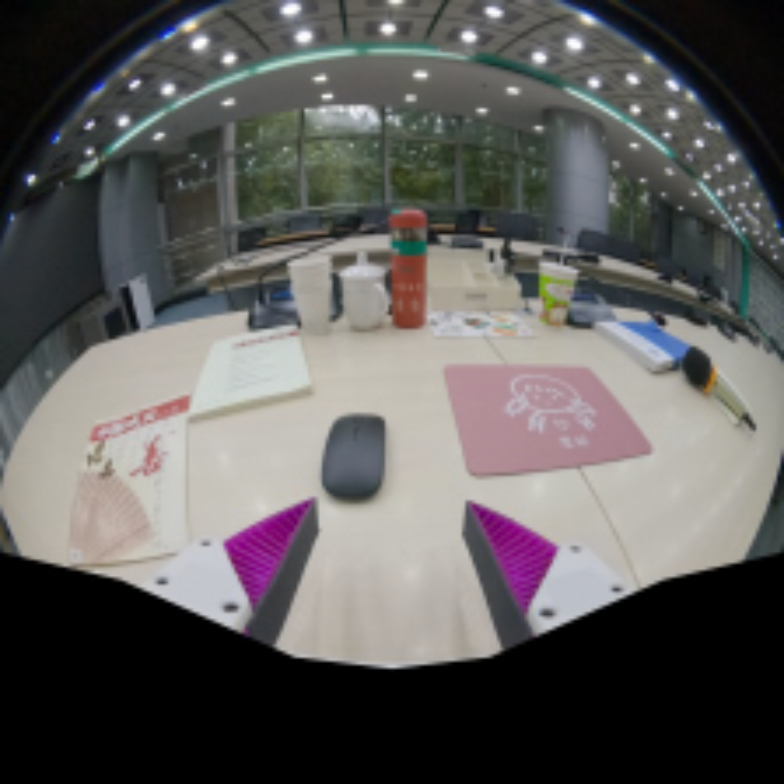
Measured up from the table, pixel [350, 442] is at 2.2 cm.
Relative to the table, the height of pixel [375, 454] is 2.0 cm.
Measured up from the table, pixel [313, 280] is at 10.9 cm.
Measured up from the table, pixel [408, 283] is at 9.0 cm.
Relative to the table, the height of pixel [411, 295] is 6.6 cm.
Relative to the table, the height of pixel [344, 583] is 0.0 cm.
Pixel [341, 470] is 2.0 cm above the table.
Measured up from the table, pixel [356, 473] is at 1.9 cm.
